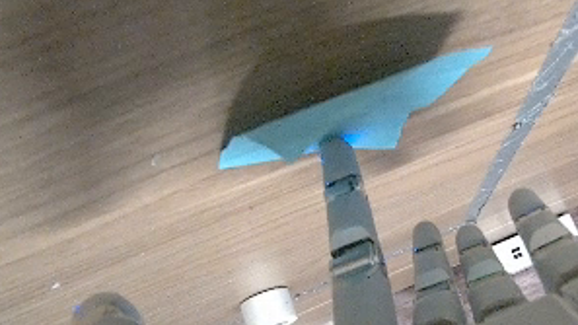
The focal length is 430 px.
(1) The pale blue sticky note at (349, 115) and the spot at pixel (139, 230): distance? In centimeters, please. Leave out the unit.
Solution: 9.9
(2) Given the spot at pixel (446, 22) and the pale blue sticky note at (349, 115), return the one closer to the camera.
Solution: spot at pixel (446, 22)
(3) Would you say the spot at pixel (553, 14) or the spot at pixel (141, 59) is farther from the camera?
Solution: spot at pixel (553, 14)
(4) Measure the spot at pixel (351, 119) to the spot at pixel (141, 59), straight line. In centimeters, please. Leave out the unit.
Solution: 7.2
